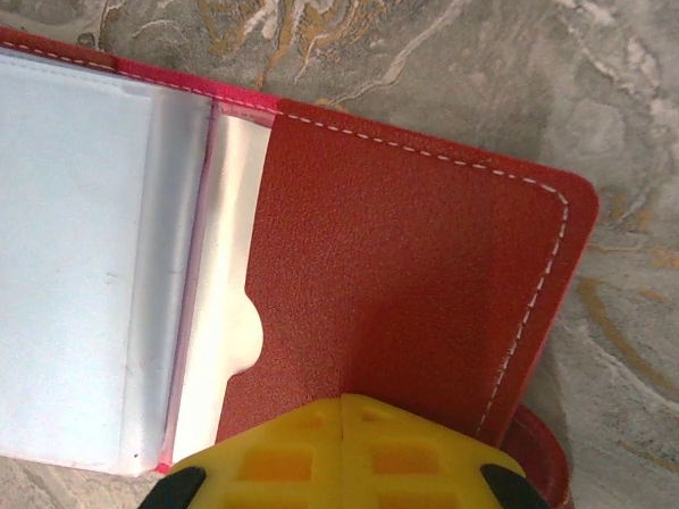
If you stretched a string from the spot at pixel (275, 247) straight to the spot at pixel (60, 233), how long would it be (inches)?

1.8in

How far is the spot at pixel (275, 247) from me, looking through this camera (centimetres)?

9.0cm

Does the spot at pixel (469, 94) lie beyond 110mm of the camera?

no

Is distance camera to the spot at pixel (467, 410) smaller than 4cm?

no

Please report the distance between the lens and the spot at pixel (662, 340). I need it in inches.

2.8in

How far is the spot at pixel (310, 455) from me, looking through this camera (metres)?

0.070m

